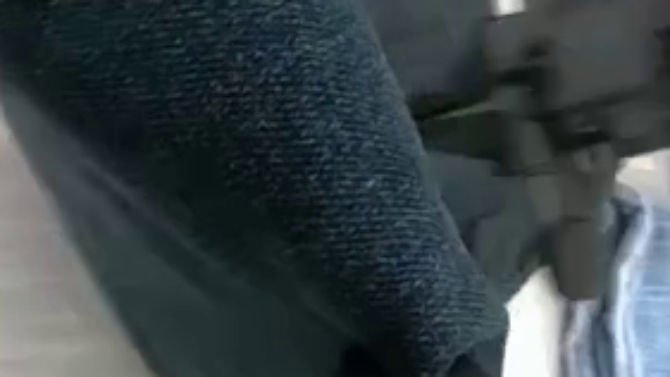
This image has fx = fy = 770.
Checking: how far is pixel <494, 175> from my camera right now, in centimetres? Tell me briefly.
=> Depth: 35.0 cm.
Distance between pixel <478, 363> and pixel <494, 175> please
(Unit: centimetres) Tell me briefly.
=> They're about 26.1 cm apart.
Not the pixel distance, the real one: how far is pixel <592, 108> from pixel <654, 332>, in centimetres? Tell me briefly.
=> 36.9 cm
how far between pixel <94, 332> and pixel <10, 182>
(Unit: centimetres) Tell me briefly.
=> ~7.8 cm
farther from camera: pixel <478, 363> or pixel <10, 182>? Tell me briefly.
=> Looks like pixel <10, 182>.
